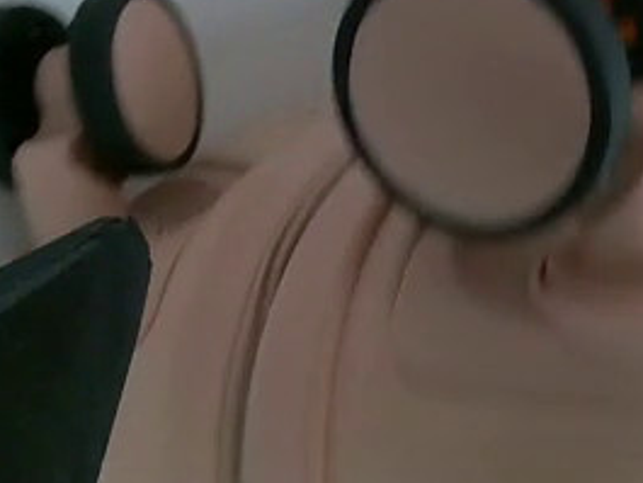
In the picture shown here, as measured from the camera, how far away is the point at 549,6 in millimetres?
149

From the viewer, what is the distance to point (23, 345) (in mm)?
118

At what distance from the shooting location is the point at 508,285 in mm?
190

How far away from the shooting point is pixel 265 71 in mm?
392

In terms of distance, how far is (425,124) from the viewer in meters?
0.168

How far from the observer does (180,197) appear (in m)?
0.261

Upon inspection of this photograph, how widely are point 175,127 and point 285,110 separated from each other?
0.403ft

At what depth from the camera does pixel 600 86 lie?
0.150m

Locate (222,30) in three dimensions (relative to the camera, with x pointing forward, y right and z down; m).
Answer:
(0.371, -0.038, -0.082)

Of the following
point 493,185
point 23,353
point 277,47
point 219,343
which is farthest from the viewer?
point 277,47

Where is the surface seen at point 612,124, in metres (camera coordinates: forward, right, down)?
(0.153, 0.048, -0.019)

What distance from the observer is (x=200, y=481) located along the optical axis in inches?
8.51

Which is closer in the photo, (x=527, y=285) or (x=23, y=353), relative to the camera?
(x=23, y=353)

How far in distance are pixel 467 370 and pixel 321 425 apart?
3.3 centimetres

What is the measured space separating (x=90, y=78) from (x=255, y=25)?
5.49 inches

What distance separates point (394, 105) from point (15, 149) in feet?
0.479

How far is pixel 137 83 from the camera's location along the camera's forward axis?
268 millimetres

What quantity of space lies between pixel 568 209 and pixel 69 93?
0.155 metres

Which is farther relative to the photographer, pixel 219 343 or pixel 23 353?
pixel 219 343

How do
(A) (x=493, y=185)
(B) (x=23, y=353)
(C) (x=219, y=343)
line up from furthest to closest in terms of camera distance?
(C) (x=219, y=343)
(A) (x=493, y=185)
(B) (x=23, y=353)

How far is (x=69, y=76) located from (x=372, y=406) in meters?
0.127

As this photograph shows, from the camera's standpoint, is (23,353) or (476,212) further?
(476,212)

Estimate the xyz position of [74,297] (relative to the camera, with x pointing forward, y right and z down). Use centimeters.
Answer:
(13.1, -3.2, 0.7)
